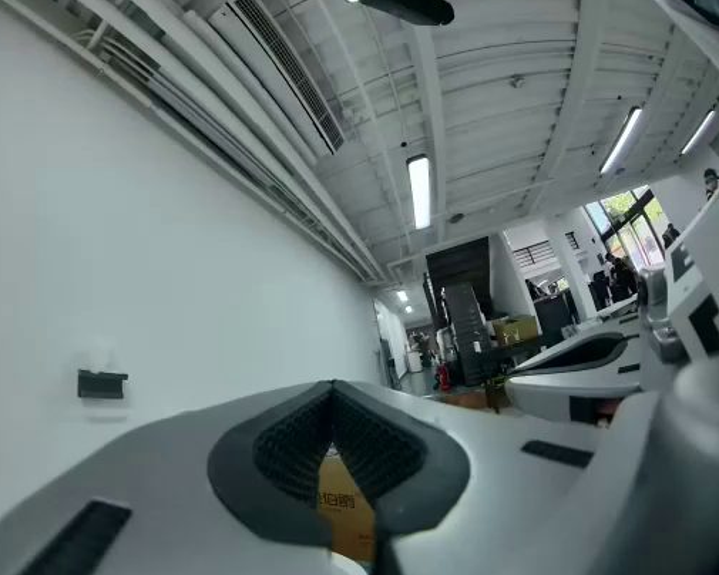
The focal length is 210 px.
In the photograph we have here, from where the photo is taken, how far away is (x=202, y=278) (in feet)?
3.233

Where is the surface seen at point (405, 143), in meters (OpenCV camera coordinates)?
(0.469, -1.370, 1.821)

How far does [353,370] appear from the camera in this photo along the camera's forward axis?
2765 mm

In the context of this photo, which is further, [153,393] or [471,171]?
[471,171]

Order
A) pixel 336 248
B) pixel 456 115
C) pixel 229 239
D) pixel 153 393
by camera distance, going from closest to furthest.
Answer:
pixel 153 393, pixel 229 239, pixel 456 115, pixel 336 248

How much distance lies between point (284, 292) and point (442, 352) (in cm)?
342.8

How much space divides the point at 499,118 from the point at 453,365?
355.3 cm

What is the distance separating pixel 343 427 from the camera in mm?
97

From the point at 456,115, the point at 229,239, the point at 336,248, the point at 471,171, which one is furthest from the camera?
the point at 336,248

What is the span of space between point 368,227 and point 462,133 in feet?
5.563

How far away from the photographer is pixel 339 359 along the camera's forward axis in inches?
95.54

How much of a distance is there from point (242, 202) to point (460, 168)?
7.625 ft

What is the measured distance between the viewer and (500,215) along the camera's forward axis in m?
3.210

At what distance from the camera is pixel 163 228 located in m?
0.787

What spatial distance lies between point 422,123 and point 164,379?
2.562m

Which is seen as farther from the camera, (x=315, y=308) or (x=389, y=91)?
(x=315, y=308)

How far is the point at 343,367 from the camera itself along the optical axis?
2478 millimetres

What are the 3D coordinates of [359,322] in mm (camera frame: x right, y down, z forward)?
(5, 581, 3562)

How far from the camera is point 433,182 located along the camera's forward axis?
228.0 centimetres

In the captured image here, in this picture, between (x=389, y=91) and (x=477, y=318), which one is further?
(x=477, y=318)

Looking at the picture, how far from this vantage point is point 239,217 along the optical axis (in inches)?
55.18

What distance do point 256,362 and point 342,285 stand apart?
2138 mm

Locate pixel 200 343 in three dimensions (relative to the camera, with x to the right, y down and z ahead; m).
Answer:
(-0.780, 0.290, 0.877)
